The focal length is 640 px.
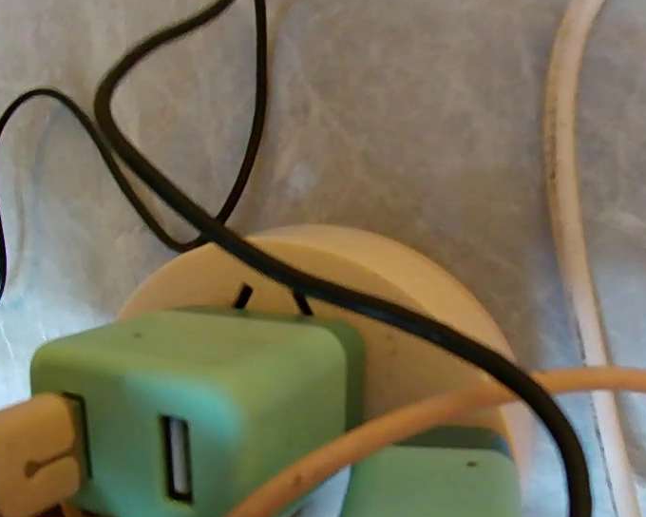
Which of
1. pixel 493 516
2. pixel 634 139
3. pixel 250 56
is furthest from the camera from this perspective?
pixel 250 56

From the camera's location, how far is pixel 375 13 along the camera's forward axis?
15.6cm

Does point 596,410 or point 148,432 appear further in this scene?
point 596,410

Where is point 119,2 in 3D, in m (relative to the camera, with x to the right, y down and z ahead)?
(-0.065, -0.078, 0.176)

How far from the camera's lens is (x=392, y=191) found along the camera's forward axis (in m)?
0.157

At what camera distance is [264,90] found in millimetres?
164

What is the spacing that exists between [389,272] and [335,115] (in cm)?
6.1

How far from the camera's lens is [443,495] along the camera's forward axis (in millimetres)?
80

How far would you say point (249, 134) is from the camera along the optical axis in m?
0.167

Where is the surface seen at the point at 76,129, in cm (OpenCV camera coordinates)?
(-7.7, -4.0, 18.3)

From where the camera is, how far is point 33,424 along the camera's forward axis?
0.077 metres

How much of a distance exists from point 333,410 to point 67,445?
0.134ft

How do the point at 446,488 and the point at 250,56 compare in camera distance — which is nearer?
the point at 446,488

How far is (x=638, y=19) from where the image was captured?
5.41 inches

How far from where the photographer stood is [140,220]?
178 mm

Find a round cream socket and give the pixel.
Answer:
[400, 299]

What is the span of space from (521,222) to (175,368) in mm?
100

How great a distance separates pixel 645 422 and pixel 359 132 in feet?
0.341
